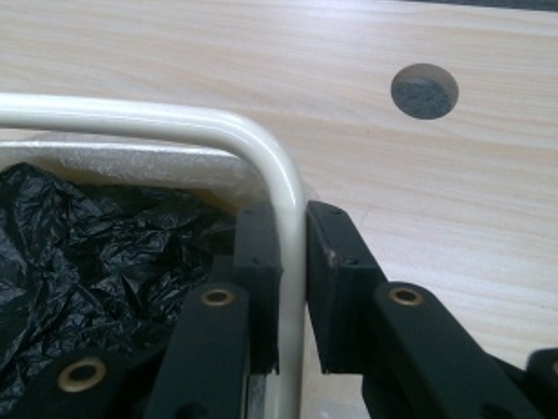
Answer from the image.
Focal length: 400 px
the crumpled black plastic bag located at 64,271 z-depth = 12.5cm
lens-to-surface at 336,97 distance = 30.9cm
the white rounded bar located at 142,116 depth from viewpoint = 10.4cm
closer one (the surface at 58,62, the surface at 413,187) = the surface at 413,187
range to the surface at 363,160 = 29.3cm
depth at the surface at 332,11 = 33.4cm
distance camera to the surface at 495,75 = 31.0cm
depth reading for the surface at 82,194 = 14.0cm
